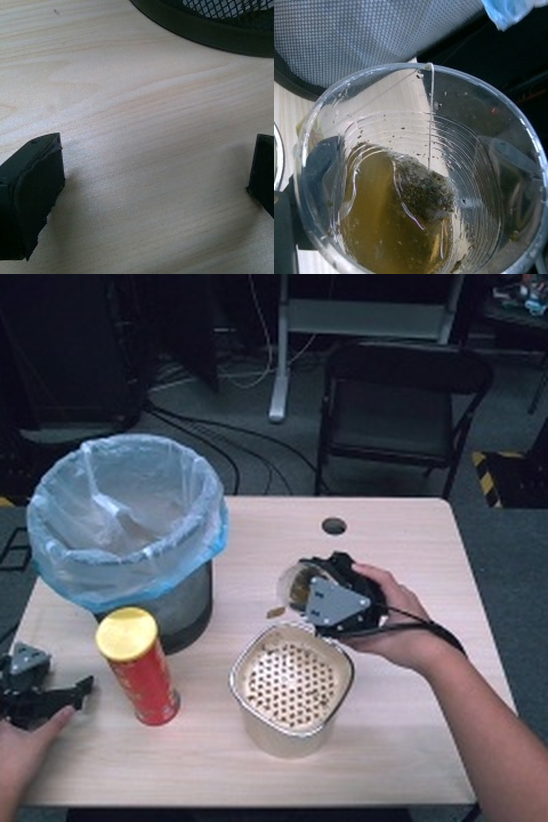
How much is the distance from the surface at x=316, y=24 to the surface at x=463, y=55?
~1.58 m
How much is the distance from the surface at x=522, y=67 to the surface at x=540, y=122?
~0.40 m
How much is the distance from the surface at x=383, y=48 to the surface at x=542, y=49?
~1.51 m
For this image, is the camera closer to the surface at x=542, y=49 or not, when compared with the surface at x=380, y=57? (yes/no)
no
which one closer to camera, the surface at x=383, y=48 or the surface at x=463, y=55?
the surface at x=383, y=48
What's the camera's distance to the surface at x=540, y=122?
~1.72 m
